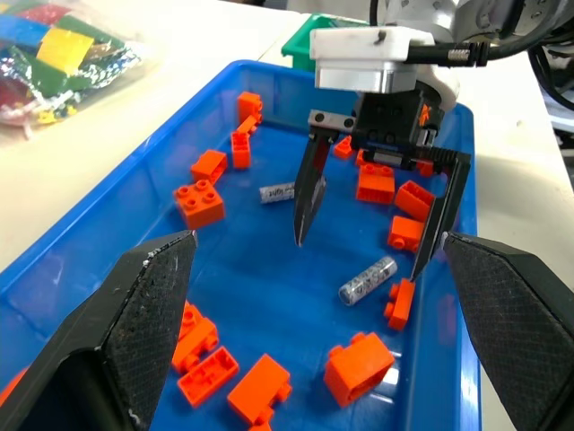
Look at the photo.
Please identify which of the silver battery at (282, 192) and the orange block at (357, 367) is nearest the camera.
The nearer one is the orange block.

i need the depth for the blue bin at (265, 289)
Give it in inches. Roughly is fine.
Roughly 10 inches.

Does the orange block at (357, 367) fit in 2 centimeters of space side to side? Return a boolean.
False

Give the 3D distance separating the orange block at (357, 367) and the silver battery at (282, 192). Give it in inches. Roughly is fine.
That's roughly 6 inches.

